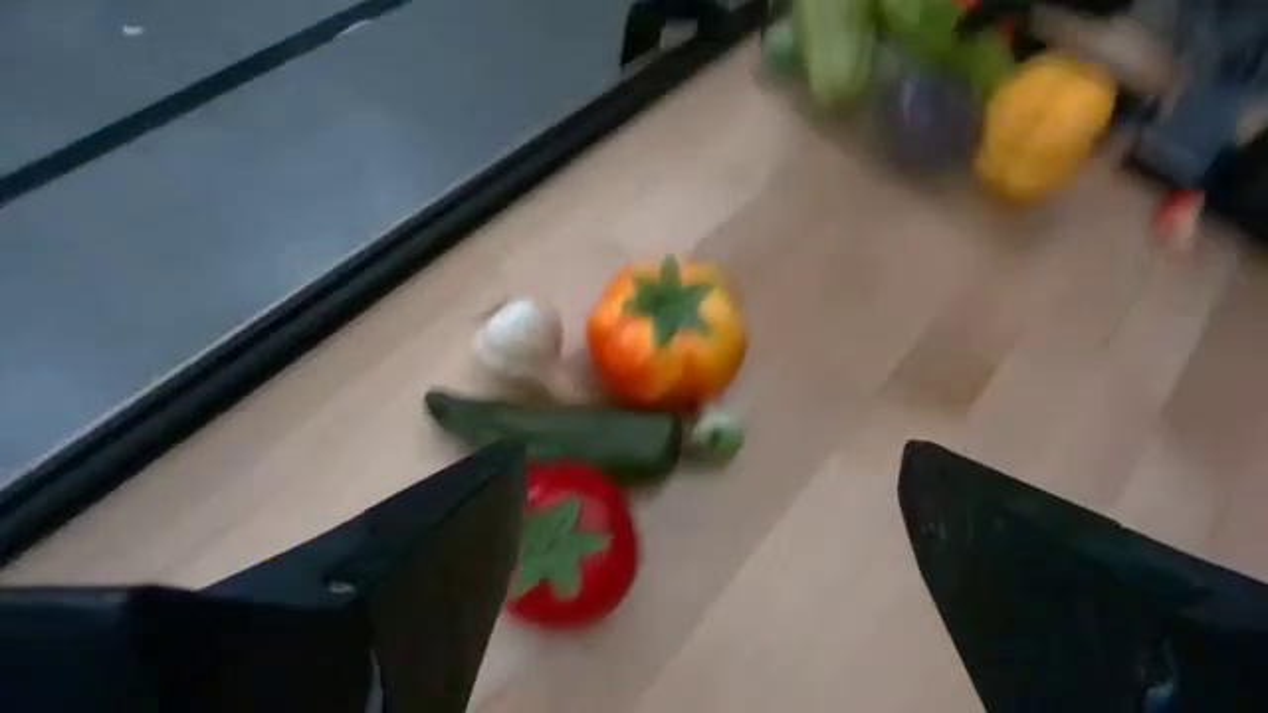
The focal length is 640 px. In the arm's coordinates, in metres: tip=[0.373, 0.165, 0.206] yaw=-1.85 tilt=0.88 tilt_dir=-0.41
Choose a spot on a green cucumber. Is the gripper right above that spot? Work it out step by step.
Green cucumber: pixel (559, 430)
Spot straight below the gripper: (604, 622)
Gap right in the picture ~ -0.023 m
Gap up in the picture ~ 0.085 m
Picture right, in the arm's axes = (cos(yaw), sin(yaw)) = (cos(-1.85), sin(-1.85)) = (-0.276, -0.961)
Picture up, in the arm's axes = (-sin(yaw), cos(yaw)) = (0.961, -0.276)
Move = gap right * picture right + gap up * picture up = -0.023 * (-0.276, -0.961) + 0.085 * (0.961, -0.276) = (0.088, -0.001) m
Target = tip + move = (0.373, 0.165) + (0.088, -0.001) = (0.461, 0.164) m
Distance to move = sqrt(0.088**2 + (-0.001)**2) = 0.088 m
Lined up (within 0.02 m)? 0.088 >= 0.02, so no
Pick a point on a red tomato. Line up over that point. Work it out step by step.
Red tomato: pixel (571, 551)
Spot straight below the gripper: (604, 622)
Gap right in the picture ~ -0.016 m
Gap up in the picture ~ 0.023 m
Picture right, in the arm's axes = (cos(yaw), sin(yaw)) = (cos(-1.85), sin(-1.85)) = (-0.276, -0.961)
Picture up, in the arm's axes = (-sin(yaw), cos(yaw)) = (0.961, -0.276)
Move = gap right * picture right + gap up * picture up = -0.016 * (-0.276, -0.961) + 0.023 * (0.961, -0.276) = (0.027, 0.009) m
Target = tip + move = (0.373, 0.165) + (0.027, 0.009) = (0.400, 0.174) m
Distance to move = sqrt(0.027**2 + 0.009**2) = 0.028 m
Already lined up (within 0.02 m)? 0.028 >= 0.02, so no
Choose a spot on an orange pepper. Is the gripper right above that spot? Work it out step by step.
Orange pepper: pixel (666, 331)
Spot straight below the gripper: (604, 622)
Gap right in the picture ~ 0.023 m
Gap up in the picture ~ 0.124 m
Picture right, in the arm's axes = (cos(yaw), sin(yaw)) = (cos(-1.85), sin(-1.85)) = (-0.276, -0.961)
Picture up, in the arm's axes = (-sin(yaw), cos(yaw)) = (0.961, -0.276)
Move = gap right * picture right + gap up * picture up = 0.023 * (-0.276, -0.961) + 0.124 * (0.961, -0.276) = (0.113, -0.056) m
Target = tip + move = (0.373, 0.165) + (0.113, -0.056) = (0.486, 0.109) m
Distance to move = sqrt(0.113**2 + (-0.056)**2) = 0.126 m
Lined up (within 0.02 m)? 0.126 >= 0.02, so no
